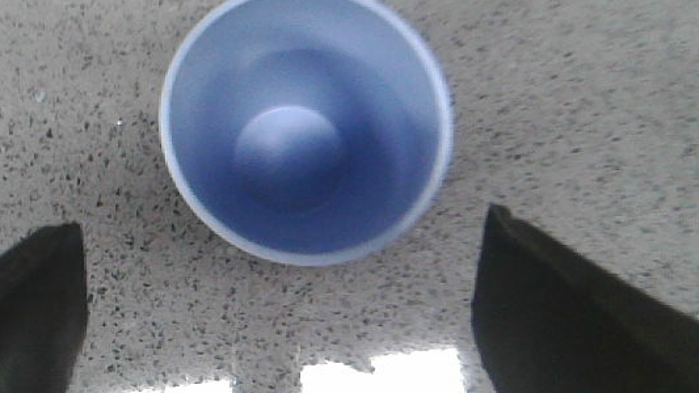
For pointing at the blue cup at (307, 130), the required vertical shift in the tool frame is down.
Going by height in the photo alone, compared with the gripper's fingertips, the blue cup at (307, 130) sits higher.
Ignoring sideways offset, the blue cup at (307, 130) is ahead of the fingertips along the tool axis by 16.2 cm.
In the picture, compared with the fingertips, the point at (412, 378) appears lower.
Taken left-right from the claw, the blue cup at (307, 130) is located 1.4 cm to the right.
